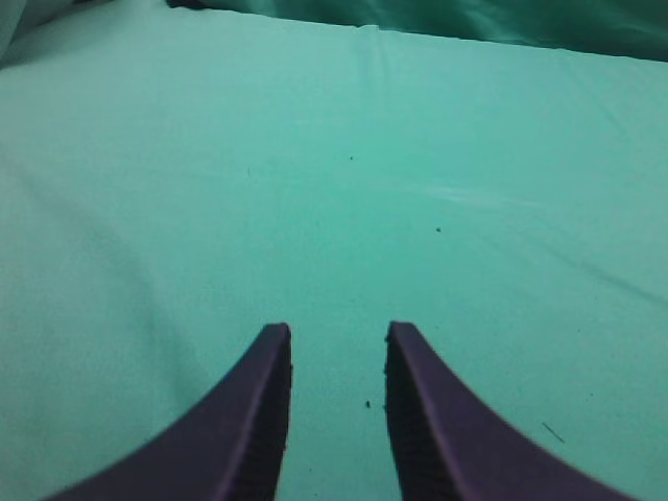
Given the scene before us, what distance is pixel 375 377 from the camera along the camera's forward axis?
26.6 cm

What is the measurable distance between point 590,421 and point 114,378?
0.237 meters

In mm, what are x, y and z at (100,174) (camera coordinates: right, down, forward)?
(-169, -42, 374)

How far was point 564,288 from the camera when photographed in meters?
0.326

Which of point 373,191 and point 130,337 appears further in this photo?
point 373,191

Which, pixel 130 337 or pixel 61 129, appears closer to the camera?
pixel 130 337

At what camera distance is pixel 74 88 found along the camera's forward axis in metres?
0.452

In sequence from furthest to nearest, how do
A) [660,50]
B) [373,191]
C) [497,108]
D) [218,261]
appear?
[660,50], [497,108], [373,191], [218,261]

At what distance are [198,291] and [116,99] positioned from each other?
23.3 cm

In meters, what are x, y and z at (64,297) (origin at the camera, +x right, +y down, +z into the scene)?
(-0.152, 0.036, 0.291)

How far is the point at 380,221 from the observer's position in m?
0.356

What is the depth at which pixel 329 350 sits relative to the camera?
277mm

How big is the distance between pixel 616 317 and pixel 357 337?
0.159m

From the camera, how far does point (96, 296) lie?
0.294 m

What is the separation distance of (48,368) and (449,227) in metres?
0.255

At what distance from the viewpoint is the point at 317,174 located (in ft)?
1.287

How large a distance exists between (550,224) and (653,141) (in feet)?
0.611

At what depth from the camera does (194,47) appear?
0.523m

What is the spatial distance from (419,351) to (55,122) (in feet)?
1.345

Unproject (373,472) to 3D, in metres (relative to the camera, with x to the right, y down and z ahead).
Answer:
(0.017, 0.106, 0.230)

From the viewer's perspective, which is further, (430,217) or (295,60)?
(295,60)

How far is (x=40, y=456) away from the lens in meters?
0.227

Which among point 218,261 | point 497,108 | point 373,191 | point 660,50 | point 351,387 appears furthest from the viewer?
point 660,50
